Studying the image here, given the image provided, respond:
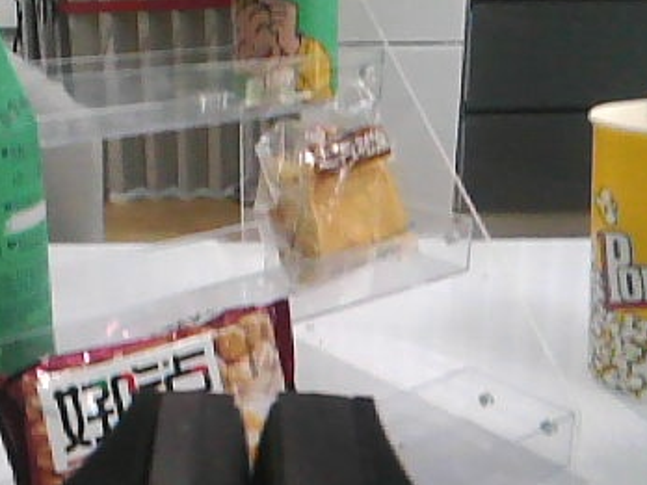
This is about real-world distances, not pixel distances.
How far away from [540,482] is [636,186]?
0.621 ft

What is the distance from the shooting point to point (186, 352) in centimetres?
38.1

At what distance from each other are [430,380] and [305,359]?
3.66 inches

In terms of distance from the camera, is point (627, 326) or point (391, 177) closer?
point (391, 177)

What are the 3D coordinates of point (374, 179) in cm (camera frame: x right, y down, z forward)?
(2.9, -3.6, 51.6)

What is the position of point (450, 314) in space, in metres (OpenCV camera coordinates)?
(0.104, 0.060, 0.757)

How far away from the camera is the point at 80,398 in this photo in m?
0.35

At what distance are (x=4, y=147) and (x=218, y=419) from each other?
0.27 meters

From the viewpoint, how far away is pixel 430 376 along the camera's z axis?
64.7cm

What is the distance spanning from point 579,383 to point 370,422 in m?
0.56

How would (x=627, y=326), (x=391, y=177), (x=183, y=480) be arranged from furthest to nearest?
(x=627, y=326), (x=391, y=177), (x=183, y=480)

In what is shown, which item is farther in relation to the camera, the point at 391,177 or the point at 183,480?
the point at 391,177

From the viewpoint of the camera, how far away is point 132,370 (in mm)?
364

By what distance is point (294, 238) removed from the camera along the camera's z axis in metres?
0.50

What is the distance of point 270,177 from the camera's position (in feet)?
1.69

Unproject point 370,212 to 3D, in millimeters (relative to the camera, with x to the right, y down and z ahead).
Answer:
(26, -17, 515)

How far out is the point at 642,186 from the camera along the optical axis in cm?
57.1

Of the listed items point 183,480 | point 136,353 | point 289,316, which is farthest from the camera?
point 289,316

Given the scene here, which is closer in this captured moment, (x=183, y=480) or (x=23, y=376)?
(x=183, y=480)

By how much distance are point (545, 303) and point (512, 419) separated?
0.710 feet

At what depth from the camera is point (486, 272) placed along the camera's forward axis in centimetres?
85.6

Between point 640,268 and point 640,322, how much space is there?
0.04 meters

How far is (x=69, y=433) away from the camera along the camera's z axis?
13.56 inches
